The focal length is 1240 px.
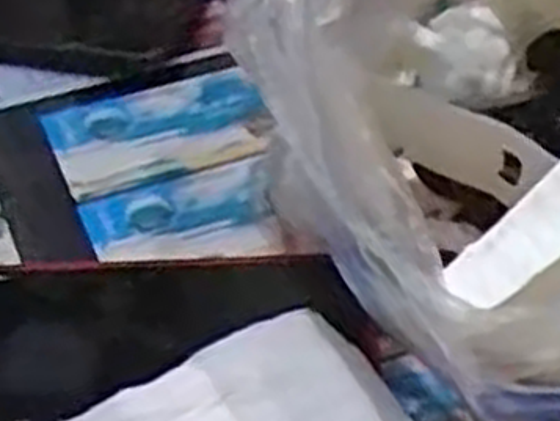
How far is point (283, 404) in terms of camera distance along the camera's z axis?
0.364m

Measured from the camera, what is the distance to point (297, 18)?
0.343 metres

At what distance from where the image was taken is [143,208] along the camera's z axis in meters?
0.456

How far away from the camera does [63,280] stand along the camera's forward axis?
1.345 ft

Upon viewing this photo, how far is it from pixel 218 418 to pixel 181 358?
0.022m

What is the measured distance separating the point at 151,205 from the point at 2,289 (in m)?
0.070

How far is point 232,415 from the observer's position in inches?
14.25

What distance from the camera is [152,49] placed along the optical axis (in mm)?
518

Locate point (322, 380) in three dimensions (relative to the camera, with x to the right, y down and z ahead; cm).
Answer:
(1.3, 5.1, 36.8)

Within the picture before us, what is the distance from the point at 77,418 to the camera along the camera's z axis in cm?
36.1

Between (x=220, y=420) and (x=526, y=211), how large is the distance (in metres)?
0.108

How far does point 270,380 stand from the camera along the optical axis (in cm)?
36.7

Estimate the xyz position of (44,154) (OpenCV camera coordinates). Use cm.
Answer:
(-9.1, -2.1, 48.5)

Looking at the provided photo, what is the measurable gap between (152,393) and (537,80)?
15.6cm

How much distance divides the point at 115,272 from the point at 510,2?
0.161 m

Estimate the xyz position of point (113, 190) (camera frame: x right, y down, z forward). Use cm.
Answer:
(-6.2, -0.7, 46.5)

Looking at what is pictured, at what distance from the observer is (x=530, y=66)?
1.274ft
